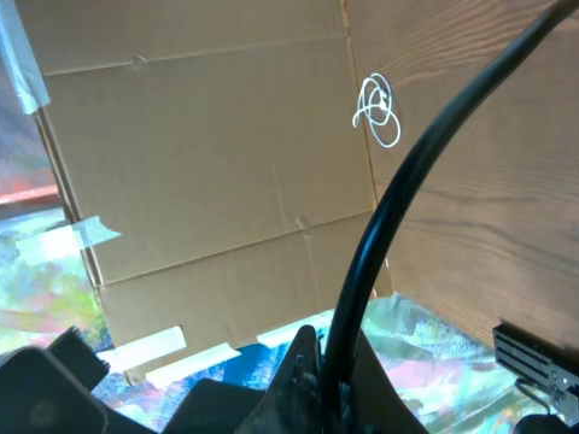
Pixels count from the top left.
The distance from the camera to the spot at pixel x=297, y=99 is 31.7 inches.
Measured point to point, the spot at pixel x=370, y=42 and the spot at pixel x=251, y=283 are 21.2 inches apart.
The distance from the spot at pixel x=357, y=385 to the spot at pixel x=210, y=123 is 29.4 inches.
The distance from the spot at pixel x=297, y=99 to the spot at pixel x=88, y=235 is 18.6 inches.
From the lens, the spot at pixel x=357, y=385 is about 2.5 inches away.
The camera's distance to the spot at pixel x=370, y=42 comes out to 29.0 inches.
